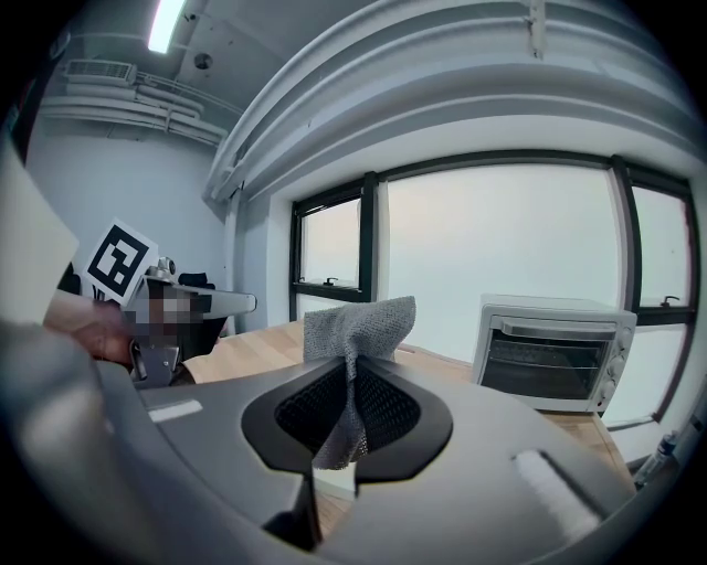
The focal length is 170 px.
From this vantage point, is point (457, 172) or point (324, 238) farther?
point (324, 238)

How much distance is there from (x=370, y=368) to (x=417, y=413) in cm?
3.8

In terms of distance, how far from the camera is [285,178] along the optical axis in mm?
1256

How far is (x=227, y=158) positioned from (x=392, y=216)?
141.2 centimetres

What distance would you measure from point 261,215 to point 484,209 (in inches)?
72.67

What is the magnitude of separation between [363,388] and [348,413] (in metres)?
0.029

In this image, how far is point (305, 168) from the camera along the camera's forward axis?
1.096 meters

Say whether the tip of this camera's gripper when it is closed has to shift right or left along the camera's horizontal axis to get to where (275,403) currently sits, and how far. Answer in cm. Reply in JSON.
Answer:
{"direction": "left", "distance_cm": 2.3}

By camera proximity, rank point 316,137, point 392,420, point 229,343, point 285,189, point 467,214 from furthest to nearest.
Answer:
point 285,189, point 316,137, point 467,214, point 229,343, point 392,420

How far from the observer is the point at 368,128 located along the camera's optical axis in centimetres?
78.0

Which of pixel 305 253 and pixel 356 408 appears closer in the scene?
pixel 356 408

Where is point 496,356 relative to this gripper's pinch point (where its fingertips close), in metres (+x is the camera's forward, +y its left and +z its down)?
(0.187, -0.333, 0.131)

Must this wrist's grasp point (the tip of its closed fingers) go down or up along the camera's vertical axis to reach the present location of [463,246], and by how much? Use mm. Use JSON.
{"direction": "up", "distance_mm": 223}

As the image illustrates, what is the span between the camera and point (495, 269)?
0.725 meters

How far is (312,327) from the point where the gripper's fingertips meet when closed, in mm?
31

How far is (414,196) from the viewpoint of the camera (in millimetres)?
983

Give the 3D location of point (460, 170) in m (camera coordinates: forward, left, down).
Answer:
(0.800, -0.630, -0.639)

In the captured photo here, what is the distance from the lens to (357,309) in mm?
111

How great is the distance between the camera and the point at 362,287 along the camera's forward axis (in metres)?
1.115

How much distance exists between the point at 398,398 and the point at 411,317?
0.056 meters

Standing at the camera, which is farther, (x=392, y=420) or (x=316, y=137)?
(x=316, y=137)

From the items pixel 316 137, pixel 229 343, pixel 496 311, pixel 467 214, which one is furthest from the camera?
pixel 316 137

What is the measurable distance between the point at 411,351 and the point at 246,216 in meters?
2.197

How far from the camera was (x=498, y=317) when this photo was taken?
29.2cm

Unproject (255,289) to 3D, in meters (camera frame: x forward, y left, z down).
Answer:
(1.567, 1.019, 0.130)

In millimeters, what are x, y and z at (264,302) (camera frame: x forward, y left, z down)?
(1451, 850, 244)

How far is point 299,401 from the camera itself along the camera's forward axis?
6.1cm
